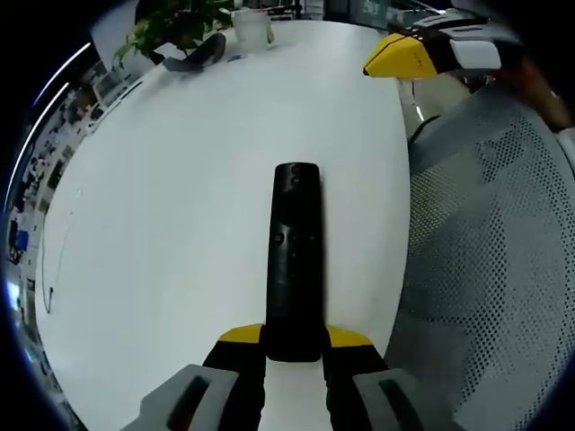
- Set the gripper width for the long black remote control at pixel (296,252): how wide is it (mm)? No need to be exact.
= 36
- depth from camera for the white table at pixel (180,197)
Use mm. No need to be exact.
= 165
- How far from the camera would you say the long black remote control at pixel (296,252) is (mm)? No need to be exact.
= 119
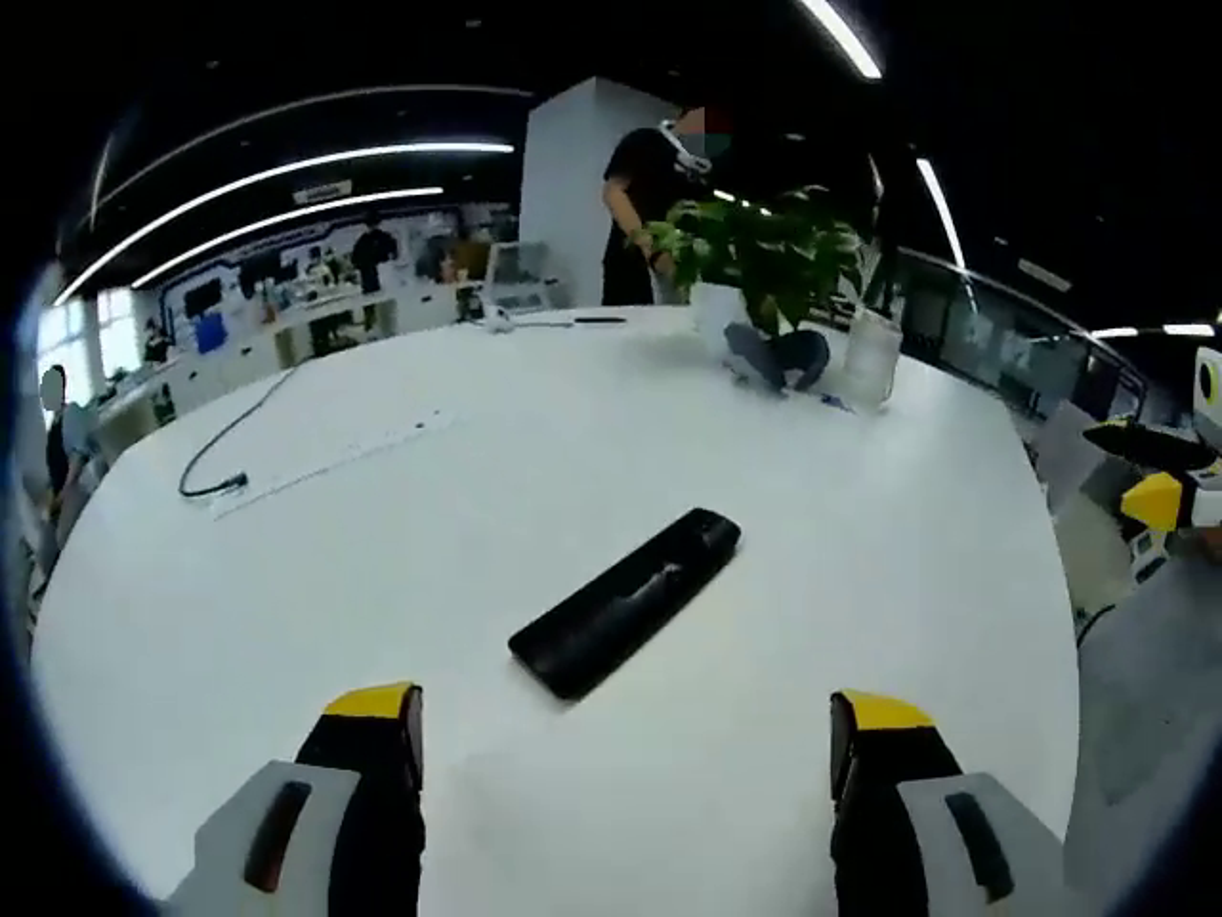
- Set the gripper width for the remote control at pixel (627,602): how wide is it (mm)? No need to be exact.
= 40
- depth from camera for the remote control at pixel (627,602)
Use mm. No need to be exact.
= 189
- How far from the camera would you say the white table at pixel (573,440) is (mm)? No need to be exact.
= 355
